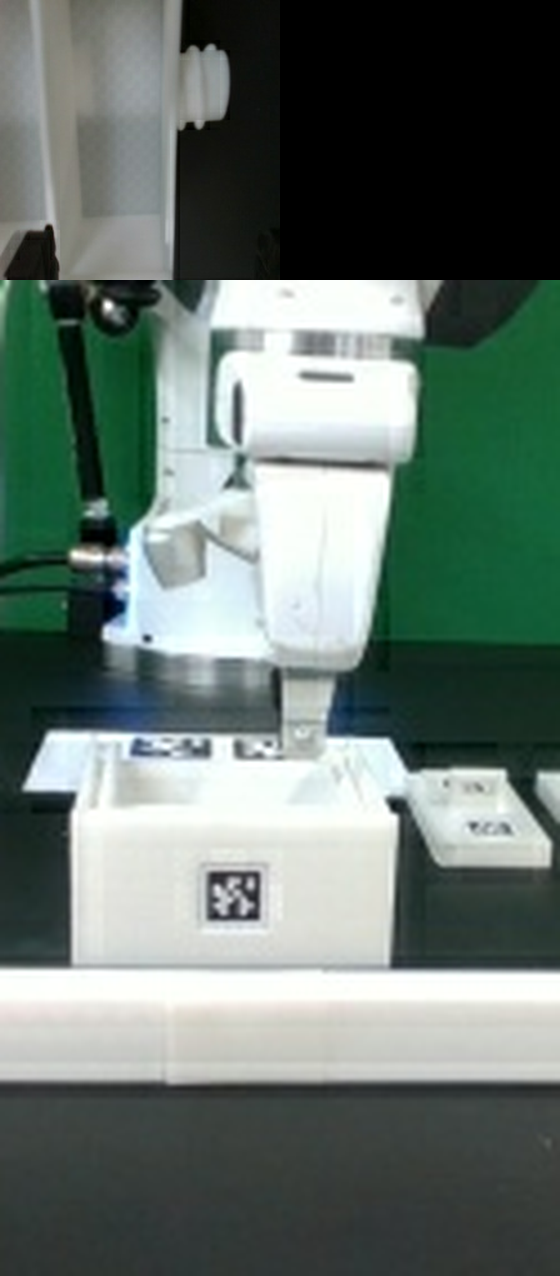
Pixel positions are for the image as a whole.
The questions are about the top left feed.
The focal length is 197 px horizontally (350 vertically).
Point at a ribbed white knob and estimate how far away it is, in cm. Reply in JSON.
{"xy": [206, 86], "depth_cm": 9.5}
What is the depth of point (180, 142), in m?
0.140
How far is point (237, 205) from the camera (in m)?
0.149
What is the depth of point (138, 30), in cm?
12.7
